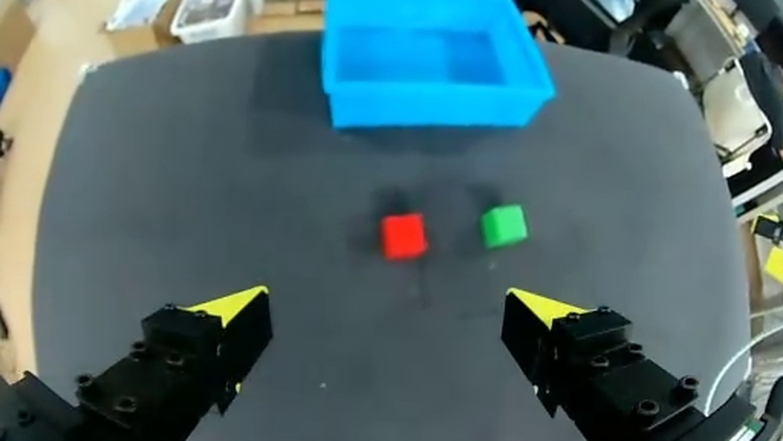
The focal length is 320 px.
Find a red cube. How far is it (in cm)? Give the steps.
Location: (406, 239)
Edge pixels: (402, 216), (407, 259)
Apparent size = √((407 - 402)² + (259 - 216)²) = 43 px
Real size ≈ 3.6 cm
Distance from the camera = focal length × real size / apparent size = 320 × 3.6 / 43 = 26.8 cm
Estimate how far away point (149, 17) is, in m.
0.988
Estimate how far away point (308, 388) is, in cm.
22.5
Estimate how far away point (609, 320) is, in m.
0.056
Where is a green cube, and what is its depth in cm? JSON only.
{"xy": [503, 224], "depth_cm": 27.4}
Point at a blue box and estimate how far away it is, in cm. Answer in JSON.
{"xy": [415, 52], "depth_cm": 37.7}
